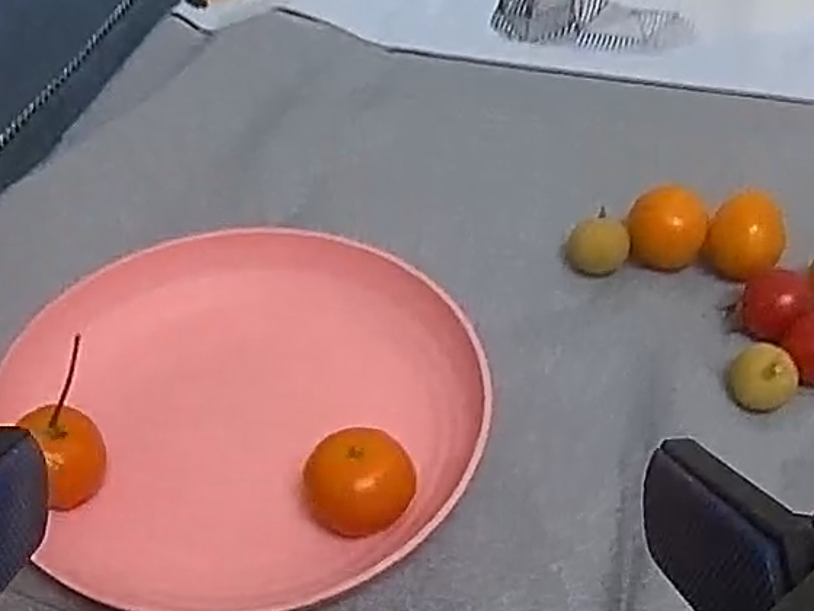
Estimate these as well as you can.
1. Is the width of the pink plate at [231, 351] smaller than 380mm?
Yes.
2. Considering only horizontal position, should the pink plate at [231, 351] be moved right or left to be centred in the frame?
right
